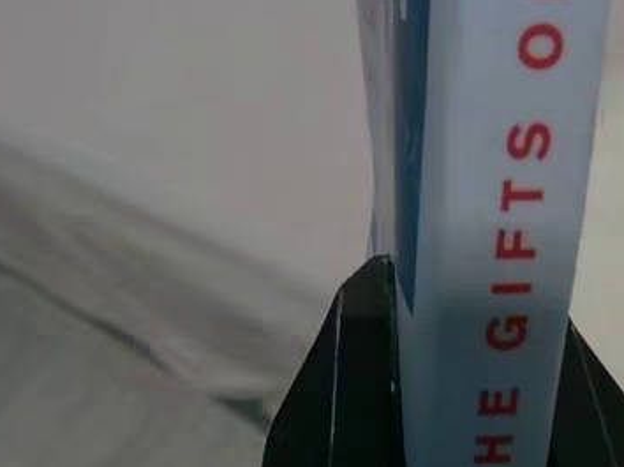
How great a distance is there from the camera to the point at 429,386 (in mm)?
60

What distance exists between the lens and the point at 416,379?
0.209ft

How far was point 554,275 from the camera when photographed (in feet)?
0.19

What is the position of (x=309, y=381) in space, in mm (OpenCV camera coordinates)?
(0, 15, 75)

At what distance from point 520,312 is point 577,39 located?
0.02 metres

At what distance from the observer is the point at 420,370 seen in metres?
0.06

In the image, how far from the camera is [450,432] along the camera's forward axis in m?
0.06

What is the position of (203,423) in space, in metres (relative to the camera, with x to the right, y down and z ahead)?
(-0.122, 0.216, 0.853)

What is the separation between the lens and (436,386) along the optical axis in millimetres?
60

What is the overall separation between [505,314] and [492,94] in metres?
0.02

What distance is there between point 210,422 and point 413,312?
82.7 centimetres

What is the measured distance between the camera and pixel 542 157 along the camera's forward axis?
0.06 metres

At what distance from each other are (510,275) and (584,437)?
0.02m

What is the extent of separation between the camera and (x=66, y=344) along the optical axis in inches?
36.97

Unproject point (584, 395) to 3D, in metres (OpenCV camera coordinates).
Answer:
(0.028, 0.017, 0.073)

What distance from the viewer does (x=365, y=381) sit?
0.07 metres

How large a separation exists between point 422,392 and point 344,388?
1.4cm
